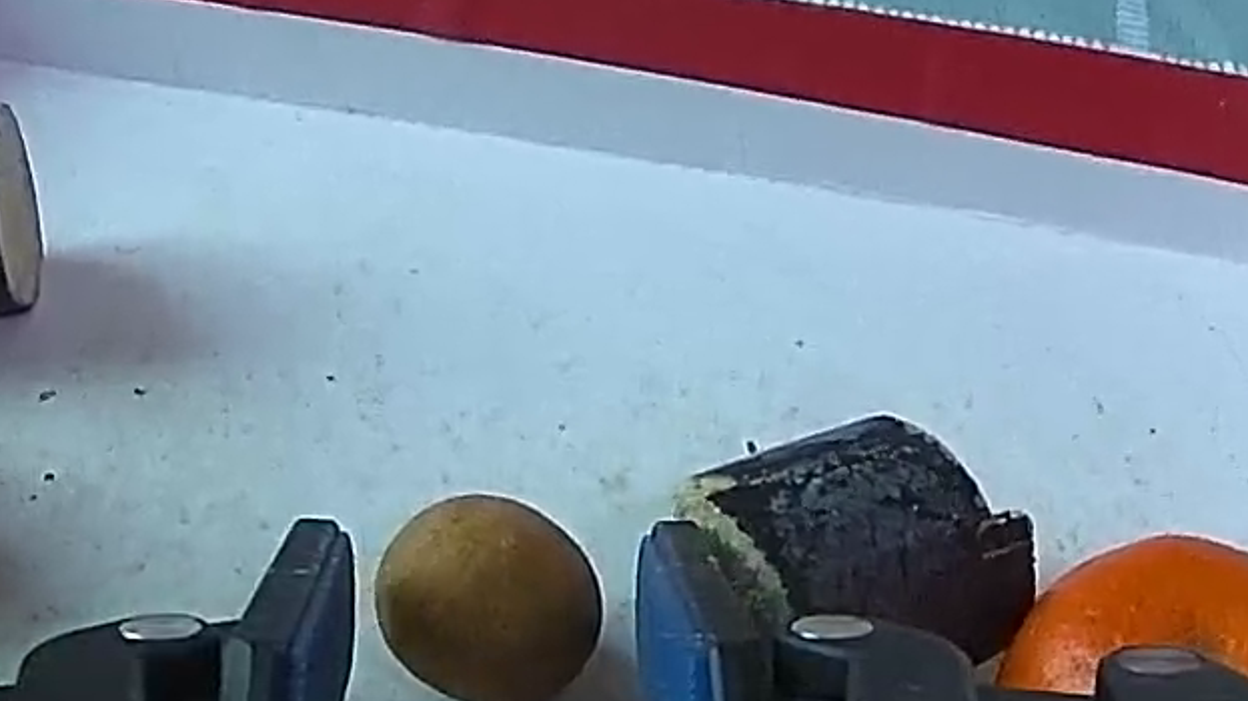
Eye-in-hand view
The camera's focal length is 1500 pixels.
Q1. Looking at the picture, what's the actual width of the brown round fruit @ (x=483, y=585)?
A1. About 0.027 m across.

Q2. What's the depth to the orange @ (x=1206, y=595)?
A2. It's about 0.148 m away.

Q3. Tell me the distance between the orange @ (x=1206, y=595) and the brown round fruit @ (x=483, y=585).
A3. Approximately 0.082 m.

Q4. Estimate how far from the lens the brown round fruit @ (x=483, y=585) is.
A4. 0.167 m from the camera.

